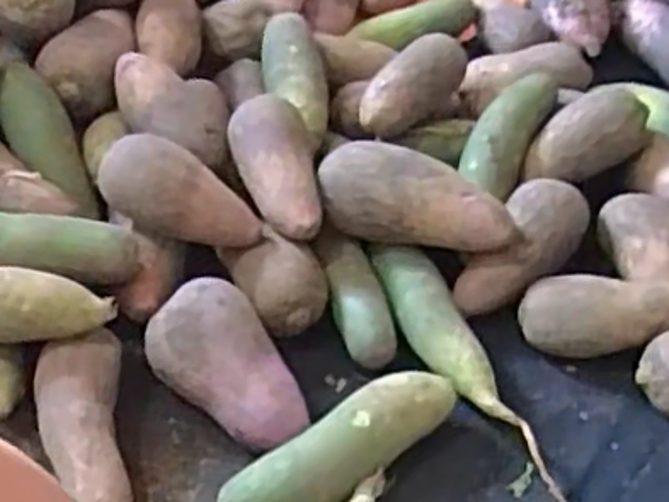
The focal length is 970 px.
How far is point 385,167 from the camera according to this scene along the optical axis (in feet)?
2.615

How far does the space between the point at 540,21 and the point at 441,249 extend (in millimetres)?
361

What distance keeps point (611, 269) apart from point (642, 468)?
0.170 metres

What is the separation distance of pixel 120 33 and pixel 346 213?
0.299m

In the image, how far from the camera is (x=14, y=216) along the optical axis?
29.68 inches

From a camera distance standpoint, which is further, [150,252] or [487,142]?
[487,142]

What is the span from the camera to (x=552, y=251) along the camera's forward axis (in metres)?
0.827

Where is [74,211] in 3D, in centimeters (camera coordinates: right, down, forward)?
(-21.5, -3.2, 79.8)

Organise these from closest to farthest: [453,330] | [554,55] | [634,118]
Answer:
[453,330]
[634,118]
[554,55]

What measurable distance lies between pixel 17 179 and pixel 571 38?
0.600m

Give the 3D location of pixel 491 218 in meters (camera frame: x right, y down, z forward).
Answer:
(0.127, -0.026, 0.786)

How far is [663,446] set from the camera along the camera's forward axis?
2.429ft

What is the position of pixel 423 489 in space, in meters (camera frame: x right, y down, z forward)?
(0.067, 0.180, 0.730)

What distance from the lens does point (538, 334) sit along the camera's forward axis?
777mm

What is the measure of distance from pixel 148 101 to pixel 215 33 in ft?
0.600

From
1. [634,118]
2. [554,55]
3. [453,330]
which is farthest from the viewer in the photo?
[554,55]

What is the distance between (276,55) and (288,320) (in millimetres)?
293

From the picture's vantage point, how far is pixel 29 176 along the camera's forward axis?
0.793 m

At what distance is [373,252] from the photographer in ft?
2.734

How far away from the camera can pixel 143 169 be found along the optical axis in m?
0.778

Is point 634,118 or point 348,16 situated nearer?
point 634,118

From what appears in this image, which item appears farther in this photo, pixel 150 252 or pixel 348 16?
pixel 348 16

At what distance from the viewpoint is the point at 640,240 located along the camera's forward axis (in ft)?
2.708
